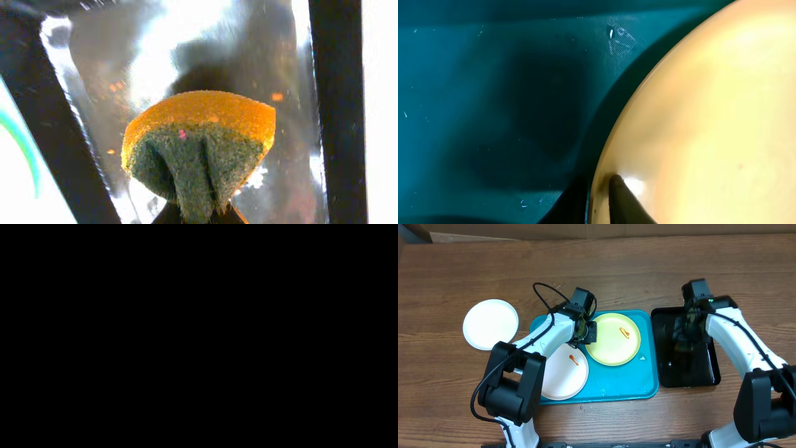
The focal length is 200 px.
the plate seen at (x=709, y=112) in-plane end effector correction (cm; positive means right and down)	[5.6, -2.9]
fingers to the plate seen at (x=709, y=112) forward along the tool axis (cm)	1.8
